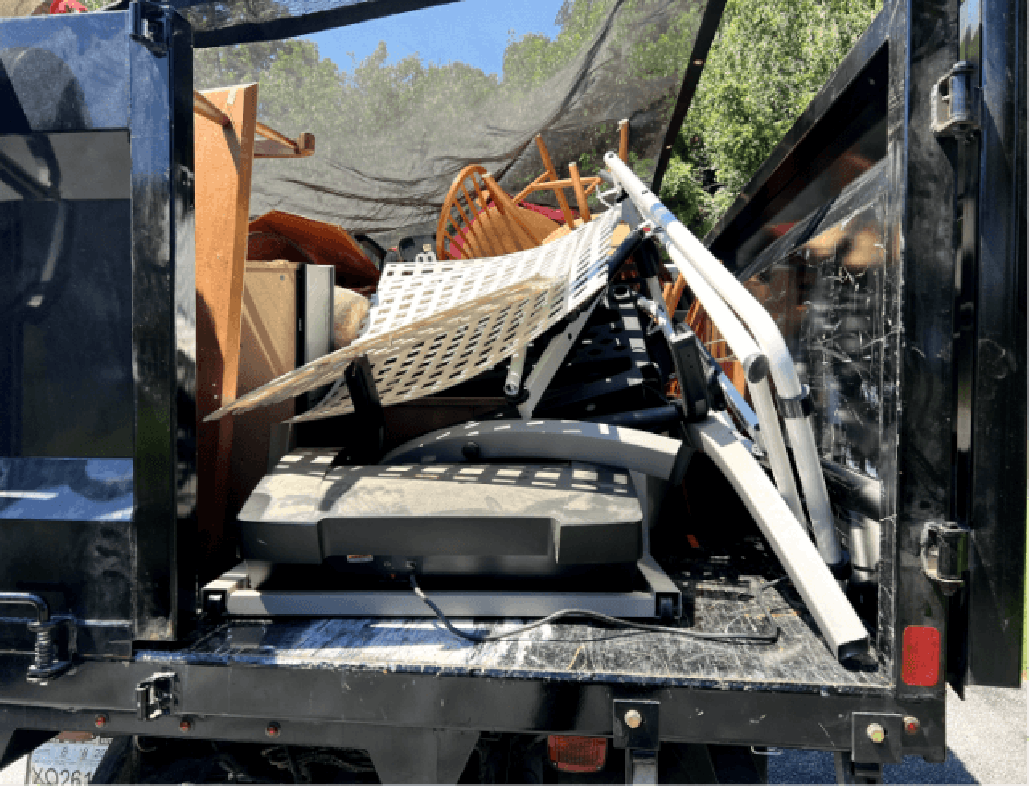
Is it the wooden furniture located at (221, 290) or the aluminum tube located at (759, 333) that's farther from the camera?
the wooden furniture
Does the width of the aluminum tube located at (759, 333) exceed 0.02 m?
yes
